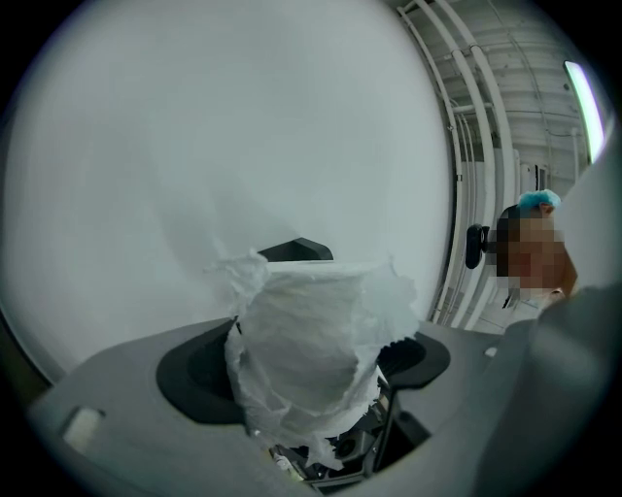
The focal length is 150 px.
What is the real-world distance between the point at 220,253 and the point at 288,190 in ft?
0.56

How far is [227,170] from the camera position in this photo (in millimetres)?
207

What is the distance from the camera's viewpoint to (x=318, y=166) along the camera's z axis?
0.956 ft

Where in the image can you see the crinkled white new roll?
(306, 319)

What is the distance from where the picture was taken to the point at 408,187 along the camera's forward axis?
517 millimetres

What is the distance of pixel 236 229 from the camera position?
9.34 inches

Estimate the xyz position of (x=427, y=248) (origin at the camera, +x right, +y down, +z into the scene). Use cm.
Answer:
(74.5, 1.4, 79.9)

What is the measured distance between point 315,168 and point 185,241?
28.1 centimetres

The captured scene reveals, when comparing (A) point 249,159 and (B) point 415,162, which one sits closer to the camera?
(A) point 249,159

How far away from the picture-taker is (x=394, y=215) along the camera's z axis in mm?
485

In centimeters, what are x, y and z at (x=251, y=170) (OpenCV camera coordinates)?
(-10.3, -13.3, 22.7)

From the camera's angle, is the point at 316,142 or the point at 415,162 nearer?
the point at 316,142

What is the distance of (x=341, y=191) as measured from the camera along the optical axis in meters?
0.34

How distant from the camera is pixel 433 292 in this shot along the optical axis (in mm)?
1282

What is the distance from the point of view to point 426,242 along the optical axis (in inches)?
29.85

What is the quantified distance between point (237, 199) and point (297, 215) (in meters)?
0.12

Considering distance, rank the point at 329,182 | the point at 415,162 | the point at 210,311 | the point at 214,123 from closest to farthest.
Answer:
the point at 214,123, the point at 210,311, the point at 329,182, the point at 415,162

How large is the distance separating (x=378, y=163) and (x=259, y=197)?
37.2cm

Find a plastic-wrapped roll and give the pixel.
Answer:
[311, 358]
